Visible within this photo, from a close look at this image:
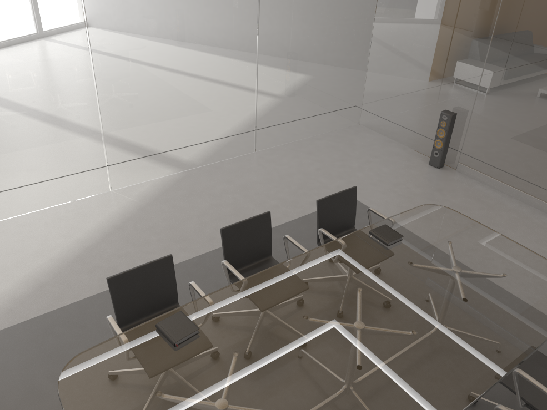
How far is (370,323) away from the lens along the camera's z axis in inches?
109

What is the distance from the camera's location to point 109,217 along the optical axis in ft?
16.0

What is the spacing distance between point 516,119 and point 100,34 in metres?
4.32

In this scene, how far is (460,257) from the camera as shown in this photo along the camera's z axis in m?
3.35

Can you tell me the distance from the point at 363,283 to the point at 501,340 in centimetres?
83

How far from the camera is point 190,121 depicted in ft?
18.1

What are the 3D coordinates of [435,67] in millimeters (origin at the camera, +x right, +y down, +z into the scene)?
(1952, -1657, 5941)

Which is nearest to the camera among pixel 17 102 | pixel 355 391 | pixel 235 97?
pixel 355 391

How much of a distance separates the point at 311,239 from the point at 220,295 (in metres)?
1.92

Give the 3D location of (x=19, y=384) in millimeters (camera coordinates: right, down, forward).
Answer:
(-1637, 1158, 3176)

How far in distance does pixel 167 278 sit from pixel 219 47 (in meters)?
3.07

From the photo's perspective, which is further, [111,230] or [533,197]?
[533,197]

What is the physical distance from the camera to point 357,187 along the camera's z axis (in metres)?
5.62

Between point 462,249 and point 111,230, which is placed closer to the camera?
point 462,249

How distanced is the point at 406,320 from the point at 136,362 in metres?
1.49

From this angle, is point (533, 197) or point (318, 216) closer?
point (318, 216)

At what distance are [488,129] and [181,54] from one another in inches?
138

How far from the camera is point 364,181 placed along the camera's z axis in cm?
574

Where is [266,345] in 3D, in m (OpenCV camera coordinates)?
(-0.04, 0.75, 2.60)

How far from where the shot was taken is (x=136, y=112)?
16.7 feet

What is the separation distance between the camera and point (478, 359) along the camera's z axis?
2.59 meters

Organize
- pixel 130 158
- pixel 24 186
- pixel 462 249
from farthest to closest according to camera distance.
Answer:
pixel 130 158
pixel 24 186
pixel 462 249

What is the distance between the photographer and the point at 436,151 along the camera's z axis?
6.05m
